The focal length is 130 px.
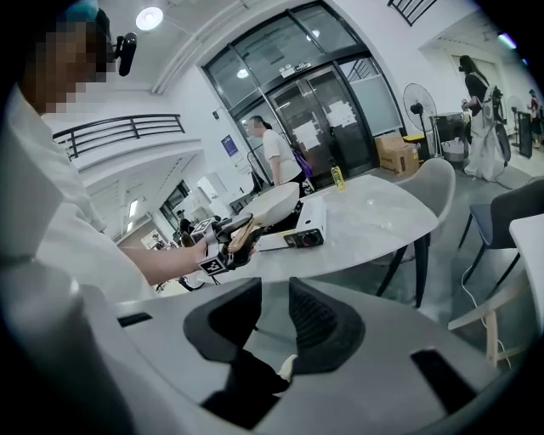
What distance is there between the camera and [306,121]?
2336 mm

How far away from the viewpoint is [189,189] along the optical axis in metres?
4.107

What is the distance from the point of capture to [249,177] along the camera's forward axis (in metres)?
2.958

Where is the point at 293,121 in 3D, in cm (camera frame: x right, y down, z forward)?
(40.2, -204.4, 239.4)

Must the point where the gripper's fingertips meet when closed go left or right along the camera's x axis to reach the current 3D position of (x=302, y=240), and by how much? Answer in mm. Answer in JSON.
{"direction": "right", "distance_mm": 103}

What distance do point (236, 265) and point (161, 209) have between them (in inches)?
267.02

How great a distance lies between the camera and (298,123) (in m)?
2.395

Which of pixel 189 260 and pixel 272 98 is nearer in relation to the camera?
pixel 189 260

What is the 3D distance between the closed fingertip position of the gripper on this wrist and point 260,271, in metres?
0.410

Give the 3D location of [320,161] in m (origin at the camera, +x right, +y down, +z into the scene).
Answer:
(1.026, -1.232, 2.669)

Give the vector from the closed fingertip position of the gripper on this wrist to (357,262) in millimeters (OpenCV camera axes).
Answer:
(235, 75, 204)

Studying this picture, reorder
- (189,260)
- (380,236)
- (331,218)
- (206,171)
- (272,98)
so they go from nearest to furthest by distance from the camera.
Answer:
1. (189,260)
2. (380,236)
3. (331,218)
4. (272,98)
5. (206,171)

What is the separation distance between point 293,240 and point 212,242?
0.276 m

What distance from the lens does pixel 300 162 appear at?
97.00 inches

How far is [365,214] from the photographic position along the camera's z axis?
0.454 meters

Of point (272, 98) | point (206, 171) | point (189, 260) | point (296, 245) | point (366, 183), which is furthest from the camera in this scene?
point (206, 171)

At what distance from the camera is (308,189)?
2.619 metres

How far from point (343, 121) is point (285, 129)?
1.254m

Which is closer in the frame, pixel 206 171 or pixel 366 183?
pixel 366 183

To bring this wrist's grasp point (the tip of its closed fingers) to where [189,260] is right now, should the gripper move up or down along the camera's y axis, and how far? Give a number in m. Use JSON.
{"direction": "down", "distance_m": 0.059}

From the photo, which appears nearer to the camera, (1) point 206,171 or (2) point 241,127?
(2) point 241,127

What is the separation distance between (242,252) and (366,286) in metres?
1.041

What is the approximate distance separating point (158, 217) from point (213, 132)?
4.763 meters

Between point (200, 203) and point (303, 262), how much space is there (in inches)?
143.67

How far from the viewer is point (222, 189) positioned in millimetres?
3255

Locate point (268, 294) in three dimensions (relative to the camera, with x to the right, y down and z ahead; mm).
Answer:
(-69, 795, 1189)

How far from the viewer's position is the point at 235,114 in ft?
8.294
